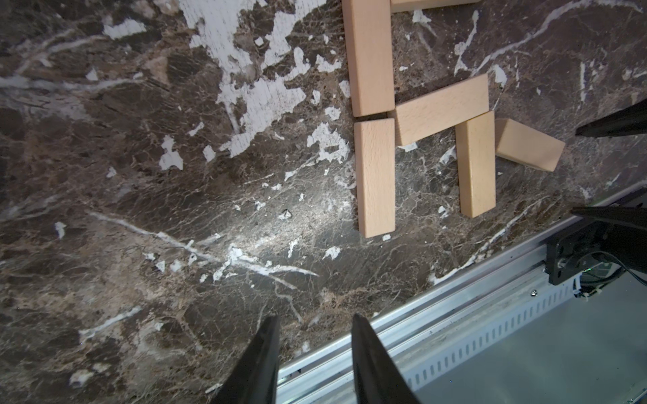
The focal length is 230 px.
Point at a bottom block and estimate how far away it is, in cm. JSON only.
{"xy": [374, 132], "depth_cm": 17.1}
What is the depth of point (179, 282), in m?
0.174
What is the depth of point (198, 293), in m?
0.180
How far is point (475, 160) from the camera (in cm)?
20.5
